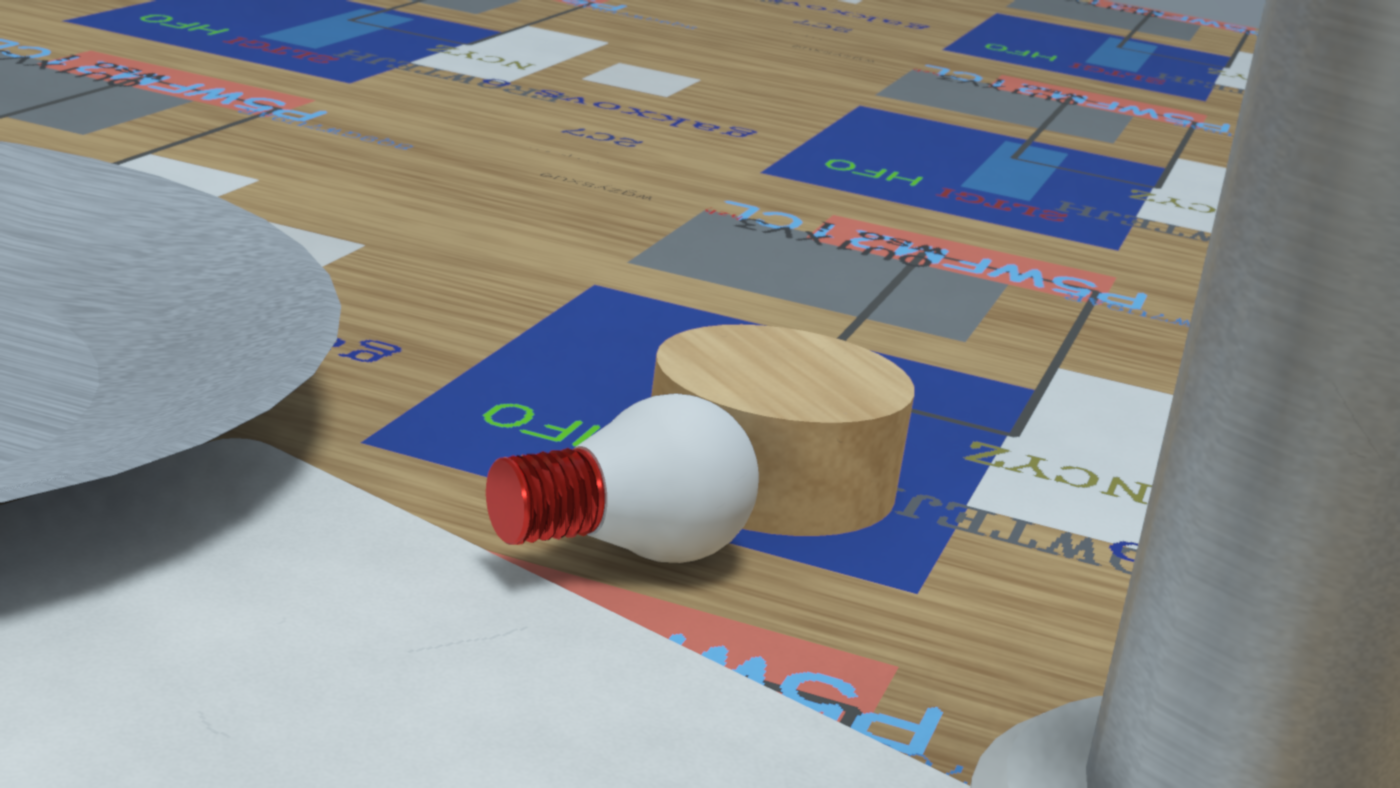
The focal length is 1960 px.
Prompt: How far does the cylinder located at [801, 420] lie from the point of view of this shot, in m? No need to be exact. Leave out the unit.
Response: 0.39

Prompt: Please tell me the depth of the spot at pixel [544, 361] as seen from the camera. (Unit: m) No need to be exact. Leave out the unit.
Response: 0.48

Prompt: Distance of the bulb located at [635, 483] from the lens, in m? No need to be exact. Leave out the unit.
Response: 0.36

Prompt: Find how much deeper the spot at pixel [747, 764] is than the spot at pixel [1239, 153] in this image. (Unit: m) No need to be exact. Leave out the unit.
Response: 0.09

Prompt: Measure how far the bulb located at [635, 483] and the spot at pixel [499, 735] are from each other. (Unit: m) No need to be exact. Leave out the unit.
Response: 0.06

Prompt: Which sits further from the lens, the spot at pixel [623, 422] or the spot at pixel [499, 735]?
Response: spot at pixel [623, 422]

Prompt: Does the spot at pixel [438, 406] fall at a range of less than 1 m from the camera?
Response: Yes.

